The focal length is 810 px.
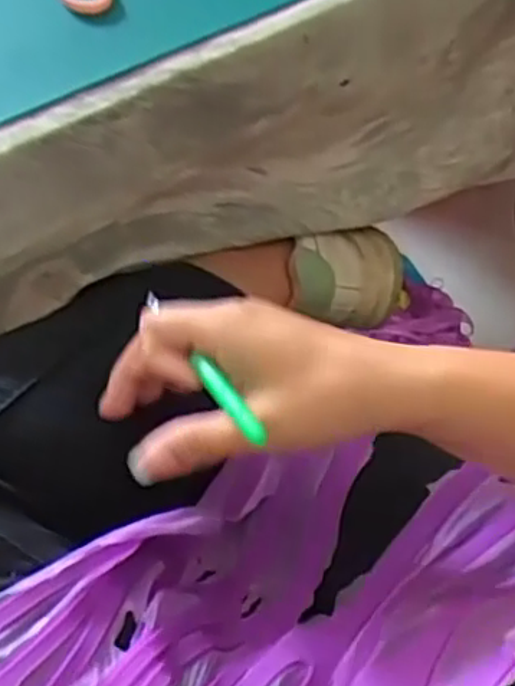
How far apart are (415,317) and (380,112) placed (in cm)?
40.6

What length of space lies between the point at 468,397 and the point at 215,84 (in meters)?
0.230

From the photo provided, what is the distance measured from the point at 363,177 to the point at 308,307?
0.353 ft

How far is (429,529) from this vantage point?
446mm

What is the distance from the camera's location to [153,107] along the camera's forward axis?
44.4 centimetres

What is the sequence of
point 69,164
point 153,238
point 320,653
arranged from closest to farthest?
point 320,653 < point 69,164 < point 153,238

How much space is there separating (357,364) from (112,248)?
10.26 inches

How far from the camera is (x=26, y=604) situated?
1.066ft

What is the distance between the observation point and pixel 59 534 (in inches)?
15.02

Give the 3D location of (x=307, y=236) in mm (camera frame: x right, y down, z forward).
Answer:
(37, -78, 613)

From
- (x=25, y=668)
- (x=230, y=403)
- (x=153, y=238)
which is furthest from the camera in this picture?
(x=153, y=238)

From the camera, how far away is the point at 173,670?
1.150ft

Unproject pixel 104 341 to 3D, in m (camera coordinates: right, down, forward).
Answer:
(-0.103, 0.000, 0.559)

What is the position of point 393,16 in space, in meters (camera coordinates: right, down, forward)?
(0.082, -0.195, 0.503)

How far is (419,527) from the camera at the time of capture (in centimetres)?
45.0

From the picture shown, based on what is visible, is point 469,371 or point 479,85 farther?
point 479,85

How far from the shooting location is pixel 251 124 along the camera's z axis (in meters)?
0.513

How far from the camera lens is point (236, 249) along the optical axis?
1.933 feet

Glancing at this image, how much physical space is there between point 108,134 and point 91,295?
0.480 feet

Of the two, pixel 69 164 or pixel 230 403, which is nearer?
pixel 230 403

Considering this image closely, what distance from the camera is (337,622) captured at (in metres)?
0.415

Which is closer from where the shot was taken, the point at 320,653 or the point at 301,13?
the point at 320,653

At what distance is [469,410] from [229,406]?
0.346 ft
